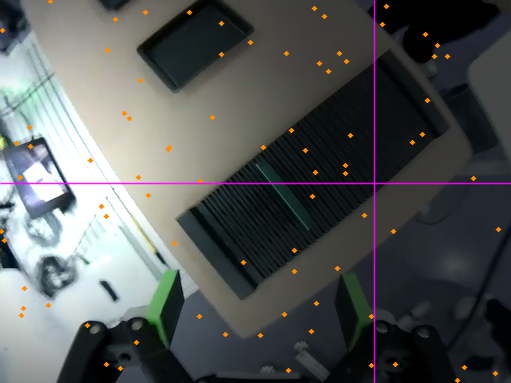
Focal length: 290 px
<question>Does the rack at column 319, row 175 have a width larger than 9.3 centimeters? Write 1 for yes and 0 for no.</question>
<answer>1</answer>
